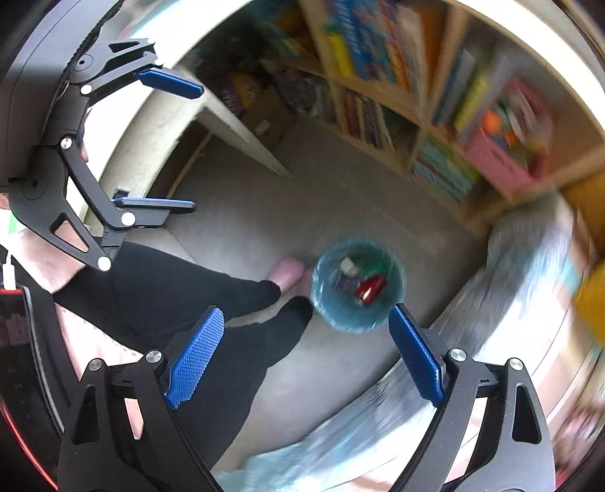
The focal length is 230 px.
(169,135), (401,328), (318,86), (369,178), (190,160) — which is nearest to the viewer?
(401,328)

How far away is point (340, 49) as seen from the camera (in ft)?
1.250

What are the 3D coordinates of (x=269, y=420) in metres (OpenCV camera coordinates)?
(-0.167, 0.807, 0.845)

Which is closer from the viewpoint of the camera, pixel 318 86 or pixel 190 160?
pixel 318 86

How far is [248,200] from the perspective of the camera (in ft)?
3.026

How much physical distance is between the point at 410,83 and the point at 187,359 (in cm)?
57.3

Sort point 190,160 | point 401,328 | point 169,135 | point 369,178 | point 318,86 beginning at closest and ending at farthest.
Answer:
1. point 401,328
2. point 169,135
3. point 318,86
4. point 369,178
5. point 190,160

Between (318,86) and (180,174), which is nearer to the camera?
(318,86)

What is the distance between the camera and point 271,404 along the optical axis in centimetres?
84.9

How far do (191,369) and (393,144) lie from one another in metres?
0.856

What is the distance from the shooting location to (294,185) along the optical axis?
0.881 meters

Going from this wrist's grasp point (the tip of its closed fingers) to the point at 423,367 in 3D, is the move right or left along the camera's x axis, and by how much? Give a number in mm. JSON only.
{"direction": "right", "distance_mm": 43}

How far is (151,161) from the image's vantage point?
1.113ft

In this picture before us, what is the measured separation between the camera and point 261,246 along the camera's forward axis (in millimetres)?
899

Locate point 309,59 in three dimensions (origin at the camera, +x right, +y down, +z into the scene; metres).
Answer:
(0.009, -0.522, 0.490)

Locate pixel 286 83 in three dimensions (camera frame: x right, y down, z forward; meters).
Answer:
(-0.069, -0.573, 0.665)

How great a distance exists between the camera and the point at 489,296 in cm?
41.8

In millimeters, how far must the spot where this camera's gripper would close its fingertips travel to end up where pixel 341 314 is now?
520

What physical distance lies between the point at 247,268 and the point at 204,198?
15.42 inches

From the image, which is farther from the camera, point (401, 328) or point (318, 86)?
point (318, 86)

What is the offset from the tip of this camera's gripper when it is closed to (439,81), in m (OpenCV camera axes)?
(0.229, -0.321, 0.142)

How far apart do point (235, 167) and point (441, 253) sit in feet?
2.973

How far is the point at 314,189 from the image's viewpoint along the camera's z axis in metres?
0.862

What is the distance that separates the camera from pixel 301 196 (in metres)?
0.872

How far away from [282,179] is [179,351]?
2.880 ft

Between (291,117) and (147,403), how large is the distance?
974mm

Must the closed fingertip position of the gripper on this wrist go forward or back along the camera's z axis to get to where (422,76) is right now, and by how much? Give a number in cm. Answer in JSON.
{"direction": "forward", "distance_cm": 15.7}
